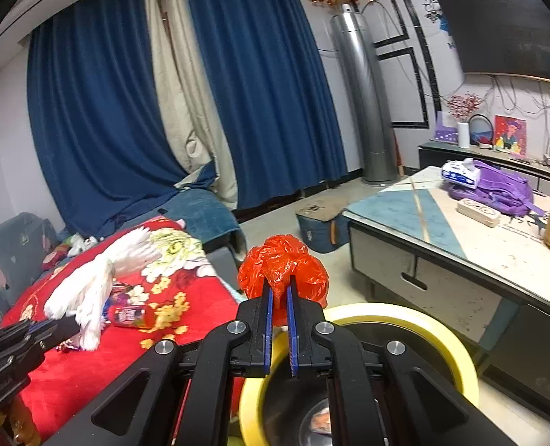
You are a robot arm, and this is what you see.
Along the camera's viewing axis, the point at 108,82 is 1.21 metres out.
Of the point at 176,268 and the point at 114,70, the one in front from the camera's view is the point at 176,268.
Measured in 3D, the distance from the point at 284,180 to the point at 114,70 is 1.81 metres.
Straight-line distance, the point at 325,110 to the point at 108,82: 1.94 metres.
